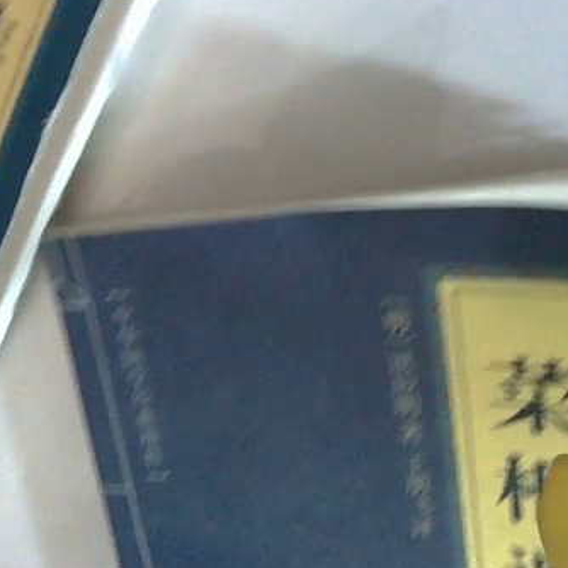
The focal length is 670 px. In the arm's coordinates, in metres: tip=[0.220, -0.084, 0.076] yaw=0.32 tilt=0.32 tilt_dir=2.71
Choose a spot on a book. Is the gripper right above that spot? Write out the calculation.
Book: pixel (334, 400)
Where the gripper would land: (266, 351)
Gap right in the picture ≈ 0.015 m
Gap up in the picture ≈ -0.010 m
Picture right, in the arm's axes = (cos(yaw), sin(yaw)) = (cos(0.32), sin(0.32)) = (0.949, 0.315)
Picture up, in the arm's axes = (-sin(yaw), cos(yaw)) = (-0.315, 0.949)
Move = gap right × picture right + gap up × picture up = 0.015 × (0.949, 0.315) + (-0.010) × (-0.315, 0.949) = (0.017, -0.005) m
New position = tip + move = (0.220, -0.084) + (0.017, -0.005) = (0.237, -0.089) m
Length of the move = √(0.017² + (-0.005)²) = 0.018 m
Lined up (within 0.02 m)? 0.018 < 0.02, so yes
